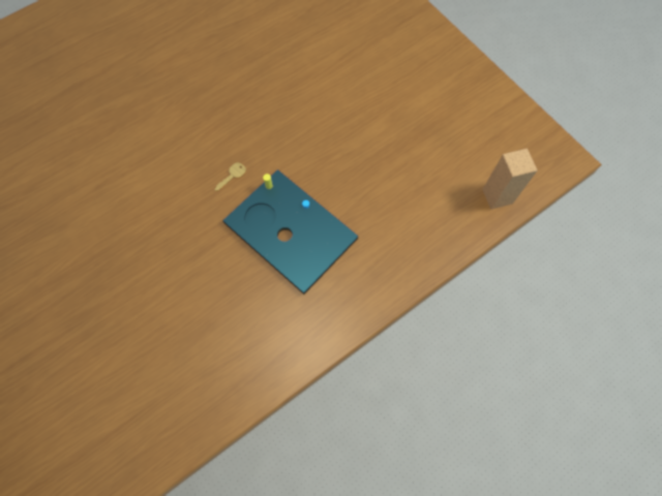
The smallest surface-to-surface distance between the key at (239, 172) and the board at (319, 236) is 0.03 meters.
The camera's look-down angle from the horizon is 69 deg.
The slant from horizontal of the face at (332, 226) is 0 deg.
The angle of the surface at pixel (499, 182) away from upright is 0 deg.
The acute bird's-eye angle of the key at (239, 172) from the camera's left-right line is 47 deg.
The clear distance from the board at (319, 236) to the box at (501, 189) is 0.18 meters.
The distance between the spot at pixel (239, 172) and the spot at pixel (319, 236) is 0.14 meters.
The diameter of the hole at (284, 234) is 0.02 meters.
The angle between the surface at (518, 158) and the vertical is 90 deg.
